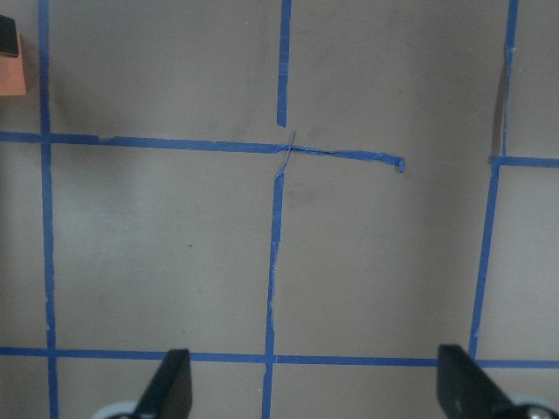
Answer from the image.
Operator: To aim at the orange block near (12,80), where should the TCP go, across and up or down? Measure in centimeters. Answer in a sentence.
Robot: To face the orange block near (12,80) head-on, the hand should translate 27.6 centimeters to the left and 16.0 centimeters up.
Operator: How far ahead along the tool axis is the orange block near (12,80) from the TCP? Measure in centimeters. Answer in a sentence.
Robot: The forward distance from the fingertips along the gripper's axis to the orange block near (12,80) is 24.8 centimeters.
